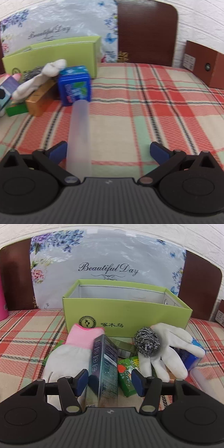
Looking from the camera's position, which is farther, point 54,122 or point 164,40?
point 164,40

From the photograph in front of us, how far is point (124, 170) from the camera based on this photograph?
13.0cm

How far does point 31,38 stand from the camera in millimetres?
346

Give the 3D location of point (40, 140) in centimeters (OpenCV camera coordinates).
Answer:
(-9.9, 3.9, 15.5)

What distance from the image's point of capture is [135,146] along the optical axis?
156mm

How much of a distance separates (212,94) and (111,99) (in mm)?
279

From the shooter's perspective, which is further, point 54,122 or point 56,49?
point 56,49

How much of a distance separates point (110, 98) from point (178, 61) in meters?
0.369

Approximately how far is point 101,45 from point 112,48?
3.8 centimetres

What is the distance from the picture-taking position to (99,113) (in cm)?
20.6

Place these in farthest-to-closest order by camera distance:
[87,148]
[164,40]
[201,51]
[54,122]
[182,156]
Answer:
[164,40] → [201,51] → [54,122] → [87,148] → [182,156]

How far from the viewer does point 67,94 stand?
203mm

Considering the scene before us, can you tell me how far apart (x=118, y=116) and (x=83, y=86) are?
0.242 ft

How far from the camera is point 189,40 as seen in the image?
371mm

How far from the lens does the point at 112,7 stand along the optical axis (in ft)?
1.000

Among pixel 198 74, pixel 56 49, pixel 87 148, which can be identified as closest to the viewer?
pixel 87 148

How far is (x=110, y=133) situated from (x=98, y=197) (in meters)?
0.129

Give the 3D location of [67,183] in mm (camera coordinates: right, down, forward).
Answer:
(-21, 35, 53)

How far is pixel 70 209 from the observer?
3.6cm

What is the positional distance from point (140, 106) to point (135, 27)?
0.295 m

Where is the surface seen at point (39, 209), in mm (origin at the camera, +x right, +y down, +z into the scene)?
(-27, 37, 32)

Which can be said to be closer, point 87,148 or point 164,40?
point 87,148

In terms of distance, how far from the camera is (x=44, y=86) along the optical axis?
0.699 feet
